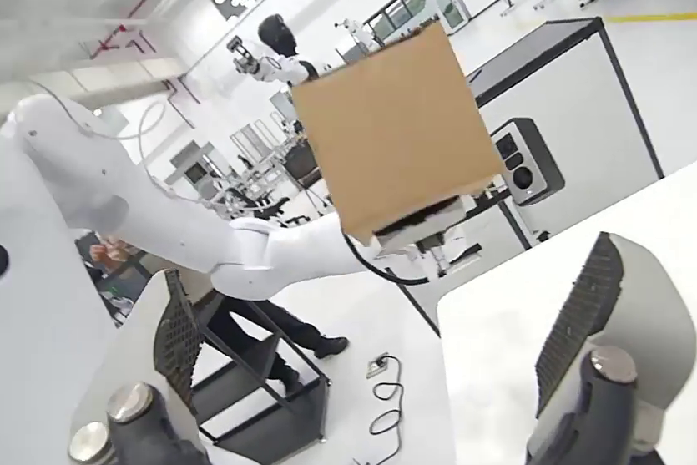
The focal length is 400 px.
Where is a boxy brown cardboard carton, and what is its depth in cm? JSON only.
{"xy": [399, 139], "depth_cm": 18.3}
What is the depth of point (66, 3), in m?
4.520
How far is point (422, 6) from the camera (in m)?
5.898
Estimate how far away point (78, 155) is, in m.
0.423
